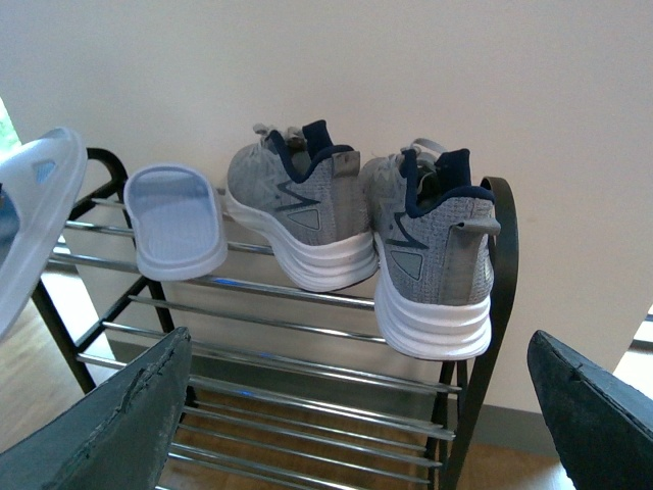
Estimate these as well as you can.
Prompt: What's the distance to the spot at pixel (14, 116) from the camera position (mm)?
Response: Depth: 611 millimetres.

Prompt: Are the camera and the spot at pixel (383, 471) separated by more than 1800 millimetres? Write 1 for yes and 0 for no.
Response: 0

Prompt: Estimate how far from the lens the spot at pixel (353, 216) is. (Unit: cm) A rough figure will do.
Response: Estimated at 31 centimetres.

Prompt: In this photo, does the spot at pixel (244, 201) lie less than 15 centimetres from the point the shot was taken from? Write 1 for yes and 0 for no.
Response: 0

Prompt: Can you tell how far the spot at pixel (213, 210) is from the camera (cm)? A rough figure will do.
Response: About 45 centimetres.

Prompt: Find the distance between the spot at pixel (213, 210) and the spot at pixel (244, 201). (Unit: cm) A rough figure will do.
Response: My estimate is 10 centimetres.

